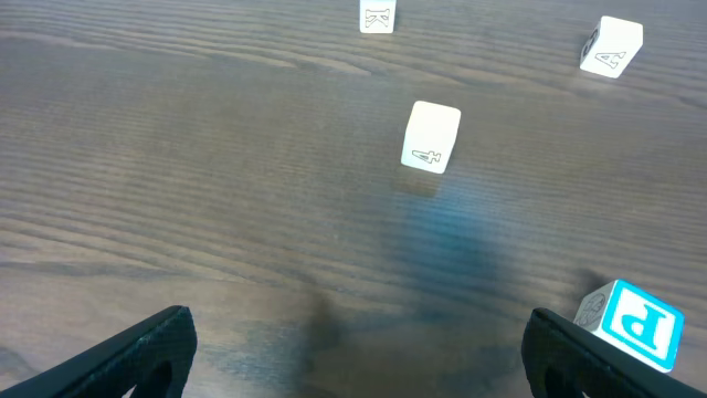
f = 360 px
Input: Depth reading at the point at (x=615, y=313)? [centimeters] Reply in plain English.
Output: Estimated at 15.7 centimetres.
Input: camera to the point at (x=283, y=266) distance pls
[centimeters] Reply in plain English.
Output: Depth: 20.1 centimetres.
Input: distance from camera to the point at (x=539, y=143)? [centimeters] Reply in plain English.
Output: About 25.0 centimetres from the camera.
